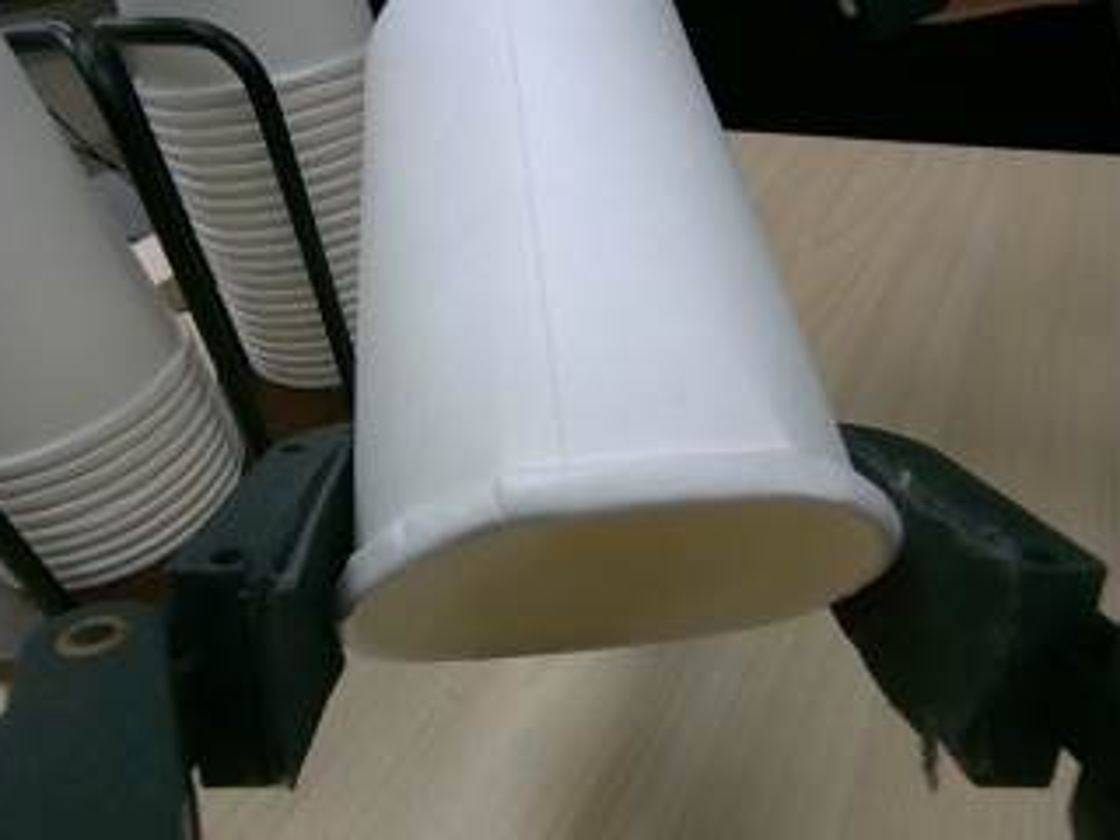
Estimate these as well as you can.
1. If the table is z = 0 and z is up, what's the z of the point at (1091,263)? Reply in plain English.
Its height is 0.0cm.
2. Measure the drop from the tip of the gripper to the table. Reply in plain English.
The tips are 7.9cm up.
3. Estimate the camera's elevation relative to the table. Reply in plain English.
It's 15.6cm up.
